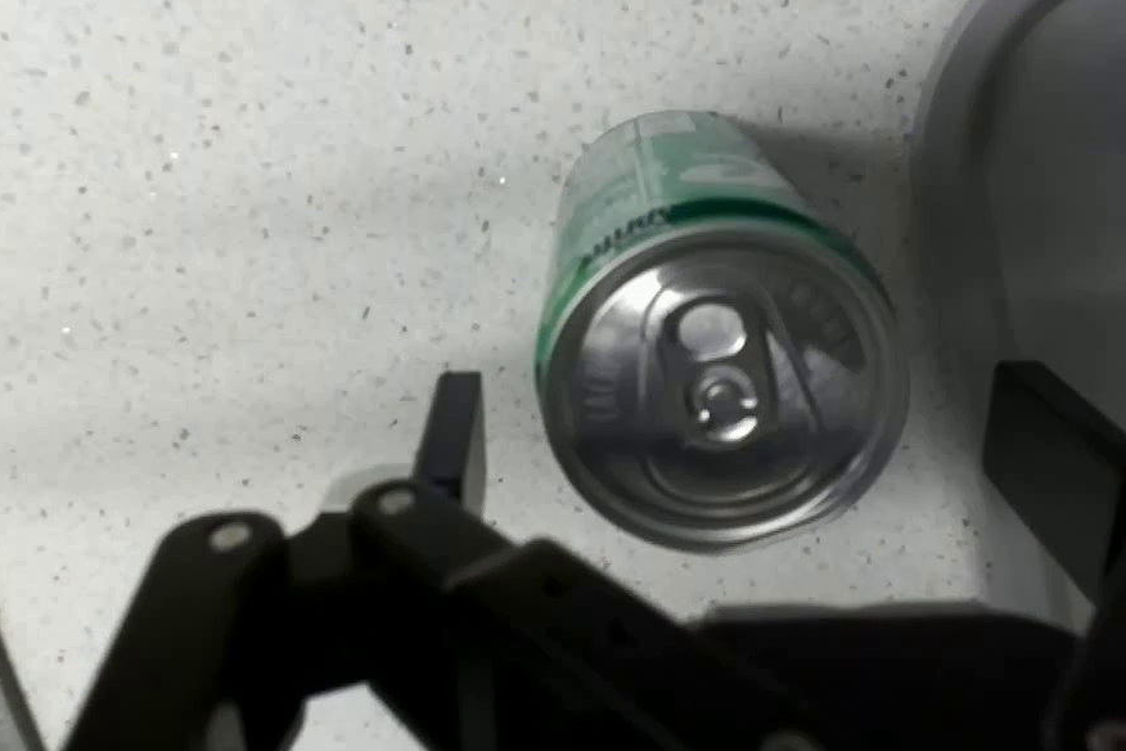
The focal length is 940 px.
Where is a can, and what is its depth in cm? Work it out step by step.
Location: (720, 364)
Endpoints: (535, 368), (880, 286)
Size in the image = √((880 - 535)² + (368 - 286)²) = 355 px
Actual size ≈ 5.1 cm
Distance = focal length · actual size / size in the image = 940 · 5.1 / 355 = 13.5 cm
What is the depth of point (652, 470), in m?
0.143
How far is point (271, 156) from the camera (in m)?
0.233
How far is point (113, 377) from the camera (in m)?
0.255
